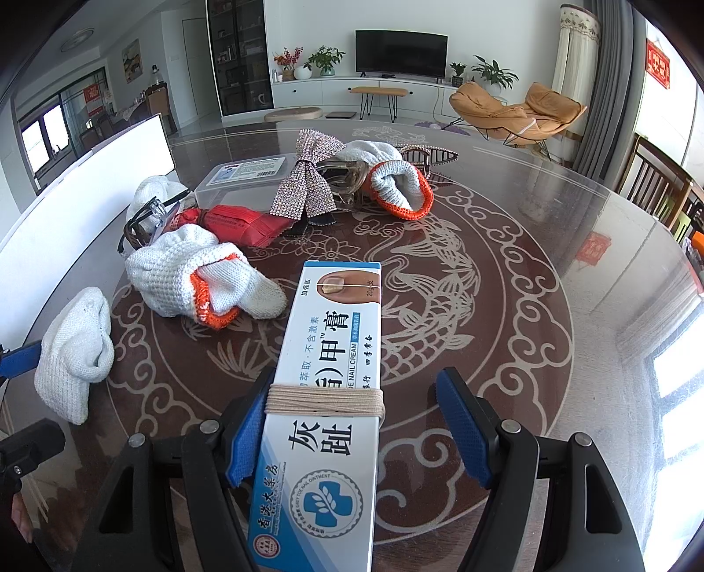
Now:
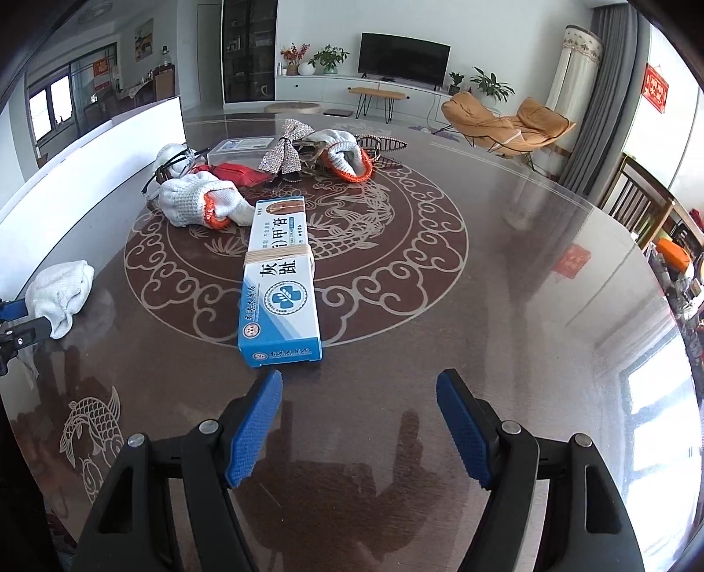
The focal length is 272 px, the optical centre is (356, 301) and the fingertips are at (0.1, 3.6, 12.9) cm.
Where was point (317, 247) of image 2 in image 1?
[388, 357]
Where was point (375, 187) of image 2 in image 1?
[440, 226]
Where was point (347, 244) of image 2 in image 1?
[432, 345]
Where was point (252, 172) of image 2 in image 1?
[261, 219]
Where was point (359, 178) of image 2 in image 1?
[417, 213]
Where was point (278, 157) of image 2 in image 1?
[299, 192]
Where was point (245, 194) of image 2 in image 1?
[256, 255]
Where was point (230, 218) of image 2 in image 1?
[240, 307]
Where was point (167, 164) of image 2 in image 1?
[134, 221]
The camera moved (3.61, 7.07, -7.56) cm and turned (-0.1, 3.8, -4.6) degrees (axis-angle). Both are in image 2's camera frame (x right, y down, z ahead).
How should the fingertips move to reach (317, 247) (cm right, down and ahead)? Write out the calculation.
Same point in image 1: (388, 357)
Lens distortion: small
Corrected for the turn = (388, 357) rotated by (0.1, -3.8, 4.6) degrees = (365, 358)
Shift in y = 358 - 247 = 111 px
Pixels from centre = 358 - 301 = 57 px
Depth = (focal length × move down - pixels from centre × move ahead) / shift = (272 × 7.07 - 57 × (-7.56)) / 111 = (1923.04 - (-430.92)) / 111 = 2353.96 / 111 = 21.2 cm
Right of the camera = (x - centre x) × depth / focal length = (317 - 356) × 21.2 / 272 = -3.0 cm
Down from the camera = (y - centre y) × depth / focal length = (247 - 301) × 21.2 / 272 = -4.2 cm
From the fingertips = (right, down, depth) - fingertips = (-3.0, -4.2, 21.2) - (0.1, 3.6, 12.9) = (-3.1, -7.8, 8.3) cm
Between the fingers? no
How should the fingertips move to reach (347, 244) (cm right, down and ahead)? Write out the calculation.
Same point in image 1: (432, 345)
Lens distortion: small
Corrected for the turn = (432, 345) rotated by (0.1, -3.8, 4.6) degrees = (409, 349)
Shift in y = 349 - 244 = 105 px
Pixels from centre = 349 - 301 = 48 px
Depth = (focal length × move down - pixels from centre × move ahead) / shift = (272 × 7.07 - 48 × (-7.56)) / 105 = (1923.04 - (-362.88)) / 105 = 2285.92 / 105 = 21.8 cm
Right of the camera = (x - centre x) × depth / focal length = (347 - 356) × 21.8 / 272 = -0.7 cm
Down from the camera = (y - centre y) × depth / focal length = (244 - 301) × 21.8 / 272 = -4.6 cm
From the fingertips = (right, down, depth) - fingertips = (-0.7, -4.6, 21.8) - (0.1, 3.6, 12.9) = (-0.8, -8.2, 8.9) cm
Between the fingers? no
